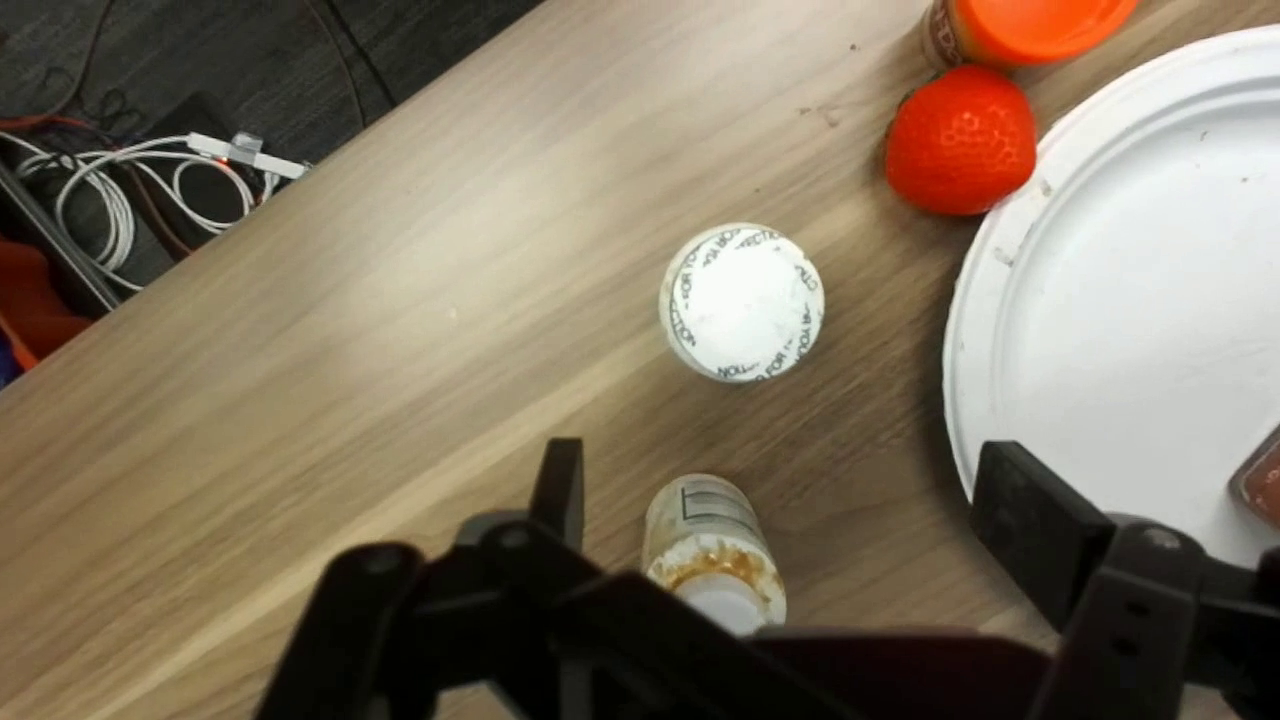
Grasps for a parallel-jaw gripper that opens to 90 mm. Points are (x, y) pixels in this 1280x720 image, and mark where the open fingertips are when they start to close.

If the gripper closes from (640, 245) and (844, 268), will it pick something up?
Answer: Yes

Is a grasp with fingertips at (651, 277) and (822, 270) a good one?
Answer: Yes

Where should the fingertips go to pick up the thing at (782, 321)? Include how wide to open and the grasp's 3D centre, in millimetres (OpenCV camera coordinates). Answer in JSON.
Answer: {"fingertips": [[716, 406], [757, 198]], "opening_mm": 63, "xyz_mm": [28, -18, 218]}

